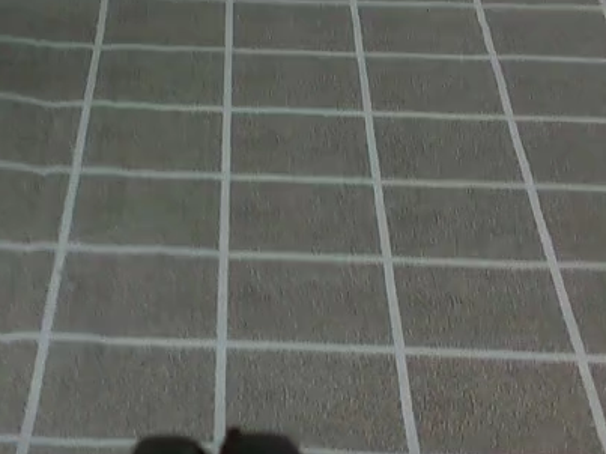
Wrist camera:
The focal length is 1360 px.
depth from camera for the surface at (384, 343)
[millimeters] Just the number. 379
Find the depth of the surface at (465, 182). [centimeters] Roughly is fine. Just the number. 44
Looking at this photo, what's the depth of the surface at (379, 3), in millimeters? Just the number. 529
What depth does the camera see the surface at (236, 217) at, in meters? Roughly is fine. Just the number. 0.42
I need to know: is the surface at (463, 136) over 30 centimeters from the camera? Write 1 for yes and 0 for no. 1
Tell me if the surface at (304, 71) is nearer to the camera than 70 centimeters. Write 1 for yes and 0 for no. 1
